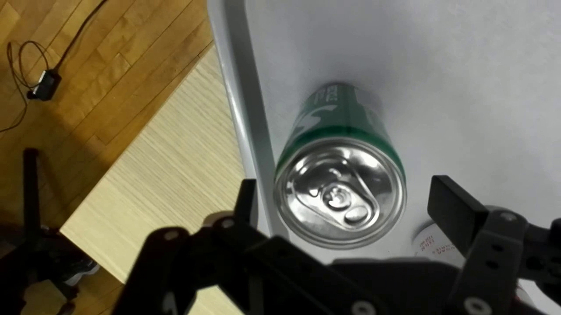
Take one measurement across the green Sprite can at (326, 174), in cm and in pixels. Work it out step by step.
Actual size ≈ 5.2 cm
Edges: (275, 198), (391, 144)
Apparent size = sqrt((391 - 275)^2 + (198 - 144)^2) = 128 px
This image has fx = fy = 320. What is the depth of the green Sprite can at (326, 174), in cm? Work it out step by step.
Depth = focal length * actual size / apparent size = 320 * 5.2 / 128 = 13.0 cm
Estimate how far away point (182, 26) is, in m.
0.98
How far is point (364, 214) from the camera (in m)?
0.13
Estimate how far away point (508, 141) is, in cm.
21.0
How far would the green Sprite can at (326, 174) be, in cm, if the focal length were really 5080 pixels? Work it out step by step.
Depth = focal length * actual size / apparent size = 5080 * 5.2 / 128 = 206.4 cm
